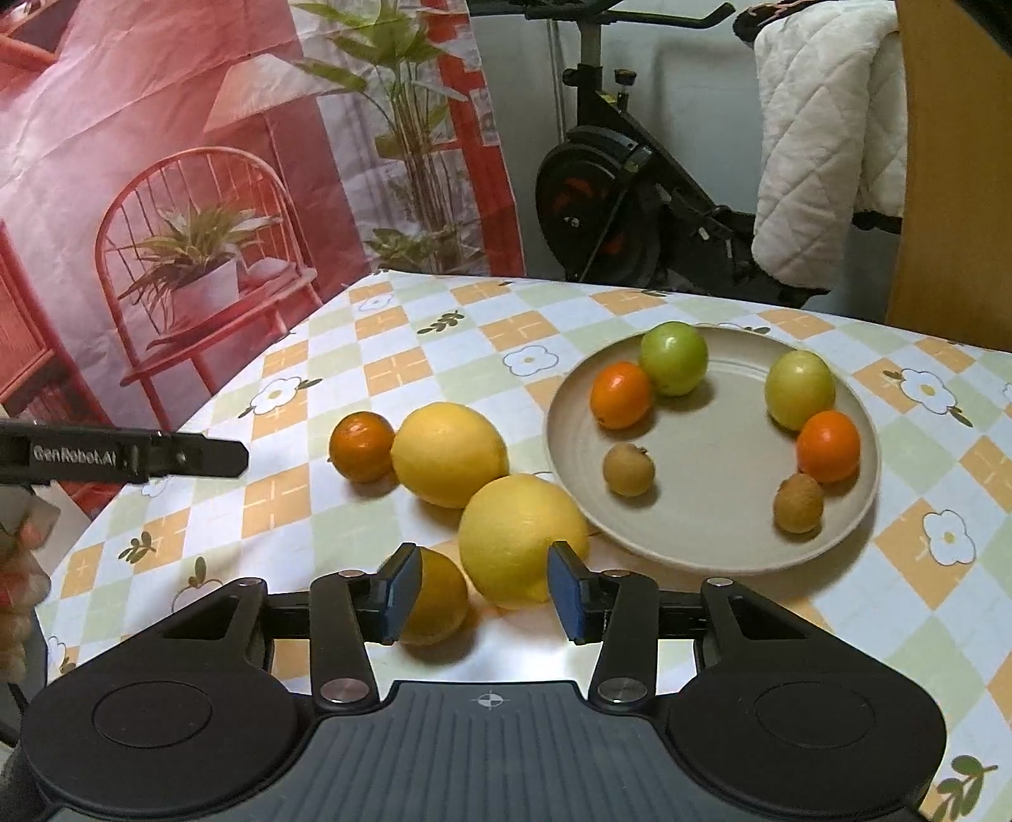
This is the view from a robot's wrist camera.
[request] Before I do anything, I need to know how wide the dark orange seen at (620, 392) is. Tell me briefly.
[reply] About 3.8 centimetres across.
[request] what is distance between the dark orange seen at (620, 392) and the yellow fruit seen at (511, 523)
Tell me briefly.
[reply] Estimated: 11.8 centimetres.
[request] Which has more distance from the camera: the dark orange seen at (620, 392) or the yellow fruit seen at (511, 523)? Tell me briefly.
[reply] The dark orange sits farther back.
